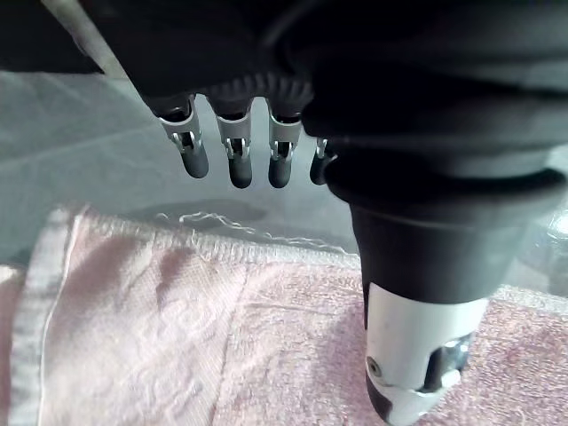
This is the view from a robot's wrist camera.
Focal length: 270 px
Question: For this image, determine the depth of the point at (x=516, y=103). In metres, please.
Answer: 0.048

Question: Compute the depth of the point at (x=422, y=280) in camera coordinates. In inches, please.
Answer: 2.6

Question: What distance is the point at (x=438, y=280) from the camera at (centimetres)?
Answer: 6.2

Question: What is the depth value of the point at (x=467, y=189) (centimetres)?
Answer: 5.3

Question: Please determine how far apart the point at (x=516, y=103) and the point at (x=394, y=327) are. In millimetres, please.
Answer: 64

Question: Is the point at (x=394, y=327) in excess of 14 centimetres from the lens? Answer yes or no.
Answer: no

